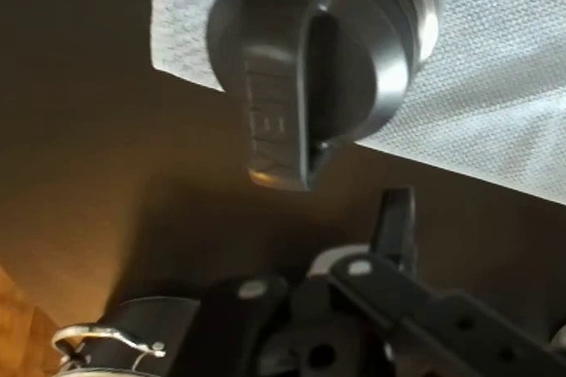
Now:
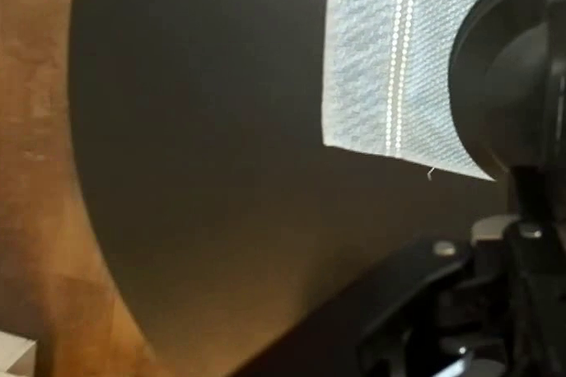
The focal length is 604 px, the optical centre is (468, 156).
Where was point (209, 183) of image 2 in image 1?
[32, 84]
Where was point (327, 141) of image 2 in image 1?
[156, 65]
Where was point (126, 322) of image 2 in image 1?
hidden
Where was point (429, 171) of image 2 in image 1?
hidden
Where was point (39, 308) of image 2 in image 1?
out of view
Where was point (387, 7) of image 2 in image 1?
out of view
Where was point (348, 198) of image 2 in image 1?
[179, 125]
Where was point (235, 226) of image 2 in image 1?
[60, 132]
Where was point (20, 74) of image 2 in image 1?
out of view
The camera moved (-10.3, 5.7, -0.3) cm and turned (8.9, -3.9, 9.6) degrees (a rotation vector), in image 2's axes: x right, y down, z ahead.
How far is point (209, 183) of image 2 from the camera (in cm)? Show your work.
In image 1: (32, 84)
Lens distortion: small
Without the rotation = (32, 84) rotated by (-8.9, 3.9, -9.6) degrees = (93, 246)
Shift in x = 93 - 209 = -116 px
Pixels from centre = 93 - 468 = -375 px
Depth = (focal length · move right - pixels from centre · move ahead) / shift = (604 · (-10.3) - (-375) · (-0.3)) / (-116) = (-6221.2 - 112.5) / (-116) = -6333.7 / (-116) = 54.6 cm
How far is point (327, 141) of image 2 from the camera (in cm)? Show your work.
In image 1: (156, 65)
Lens distortion: small
Without the rotation = (156, 65) rotated by (-8.9, 3.9, -9.6) degrees = (205, 208)
Shift in x = 205 - 327 = -122 px
Pixels from centre = 205 - 468 = -263 px
Depth = (focal length · move right - pixels from centre · move ahead) / shift = (604 · (-10.3) - (-263) · (-0.3)) / (-122) = (-6221.2 - 78.9) / (-122) = -6300.1 / (-122) = 51.6 cm
